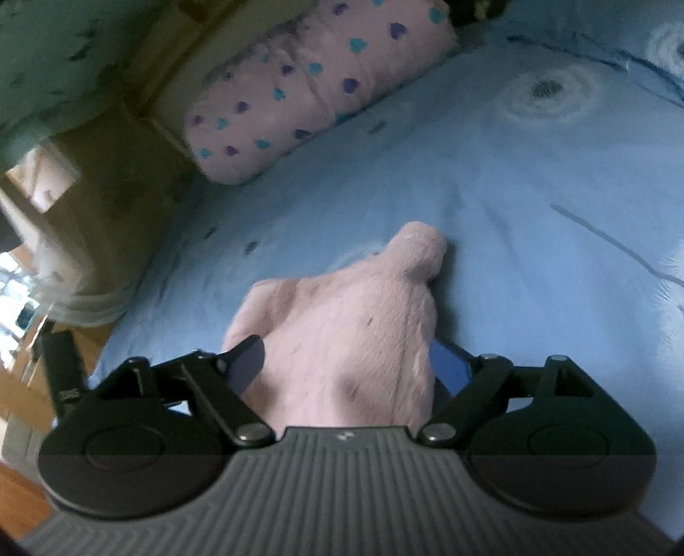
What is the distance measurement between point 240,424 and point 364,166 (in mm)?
520

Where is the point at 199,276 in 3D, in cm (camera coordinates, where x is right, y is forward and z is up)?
(-36.8, 73.1, -2.9)

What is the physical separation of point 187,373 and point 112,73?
176.7 centimetres

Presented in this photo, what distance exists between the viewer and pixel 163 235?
1290 millimetres

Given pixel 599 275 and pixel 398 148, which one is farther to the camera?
pixel 398 148

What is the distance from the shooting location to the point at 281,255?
0.51 meters

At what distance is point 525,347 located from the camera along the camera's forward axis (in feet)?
0.61

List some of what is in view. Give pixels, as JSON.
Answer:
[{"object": "sweater", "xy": [342, 333]}]

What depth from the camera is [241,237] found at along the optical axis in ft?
2.32

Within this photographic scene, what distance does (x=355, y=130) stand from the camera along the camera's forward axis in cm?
70.6

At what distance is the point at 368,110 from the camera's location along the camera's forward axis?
29.28 inches

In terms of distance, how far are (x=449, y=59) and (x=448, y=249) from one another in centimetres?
64.1

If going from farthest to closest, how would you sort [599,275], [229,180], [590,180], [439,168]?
[229,180] > [439,168] > [590,180] > [599,275]

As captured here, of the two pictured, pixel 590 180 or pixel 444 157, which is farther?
pixel 444 157

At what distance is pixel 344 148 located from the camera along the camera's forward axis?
670 mm

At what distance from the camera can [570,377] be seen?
0.231 ft

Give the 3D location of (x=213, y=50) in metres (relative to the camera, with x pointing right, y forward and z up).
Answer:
(-0.610, 1.114, 0.980)

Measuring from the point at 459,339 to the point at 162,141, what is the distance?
1749mm
